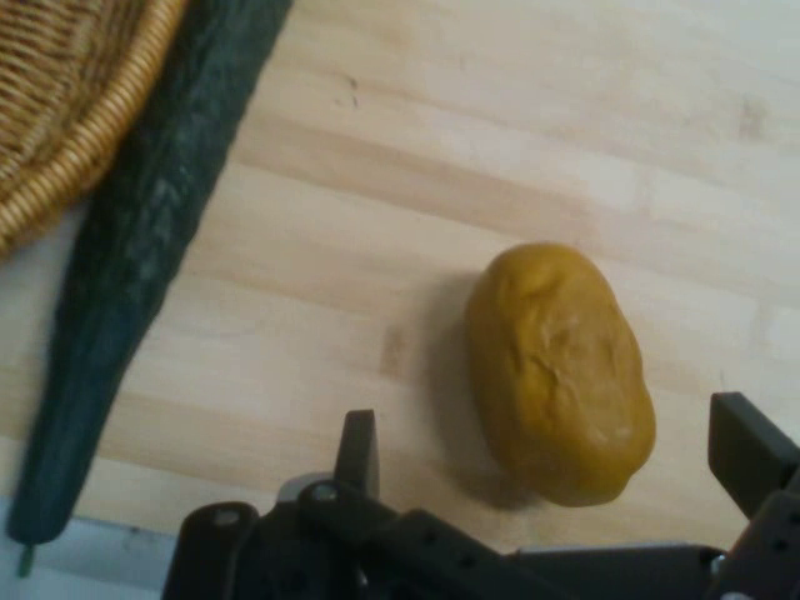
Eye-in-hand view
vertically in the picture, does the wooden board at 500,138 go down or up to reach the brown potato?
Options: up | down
down
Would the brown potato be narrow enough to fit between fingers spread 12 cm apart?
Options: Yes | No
Yes
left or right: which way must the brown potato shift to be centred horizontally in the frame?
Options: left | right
left
